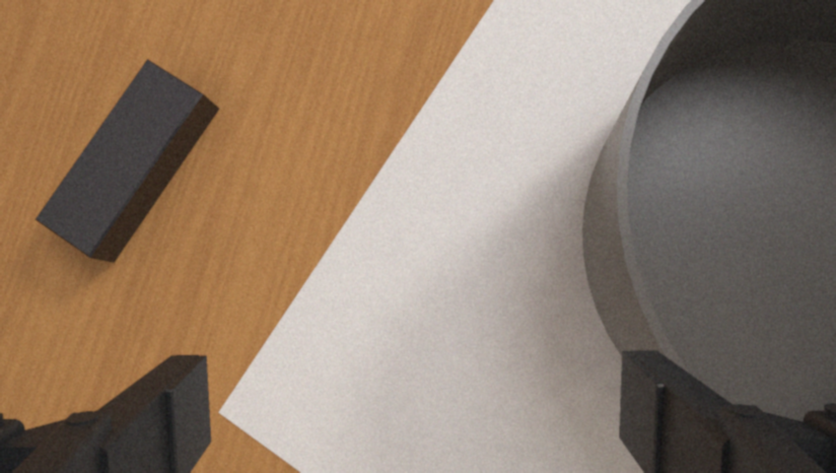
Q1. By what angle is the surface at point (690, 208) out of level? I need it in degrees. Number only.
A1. 0

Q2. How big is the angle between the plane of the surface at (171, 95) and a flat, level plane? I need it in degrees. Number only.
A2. 0

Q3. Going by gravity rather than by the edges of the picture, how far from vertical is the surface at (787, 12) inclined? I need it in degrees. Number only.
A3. 2

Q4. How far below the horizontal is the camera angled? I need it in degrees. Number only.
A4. 80

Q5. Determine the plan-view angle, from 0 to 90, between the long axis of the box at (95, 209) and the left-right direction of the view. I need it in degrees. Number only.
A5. 57

